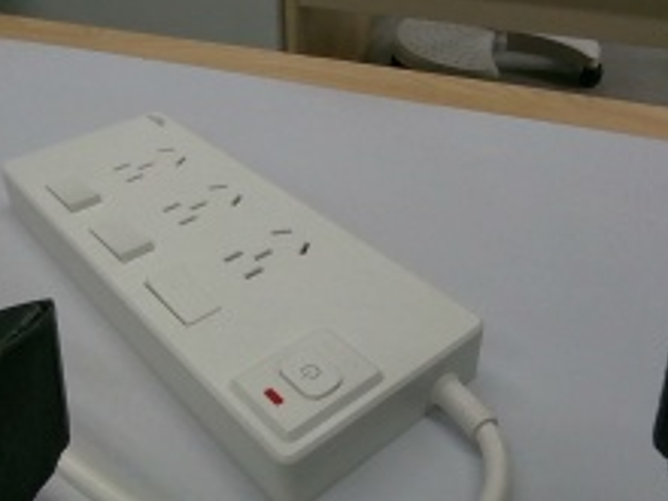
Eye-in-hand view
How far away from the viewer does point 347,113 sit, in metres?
Looks like 0.392 m.
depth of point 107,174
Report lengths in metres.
The depth is 0.289 m.
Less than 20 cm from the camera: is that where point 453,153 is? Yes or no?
No.
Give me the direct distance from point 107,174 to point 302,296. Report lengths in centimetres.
It's about 12.0 cm.
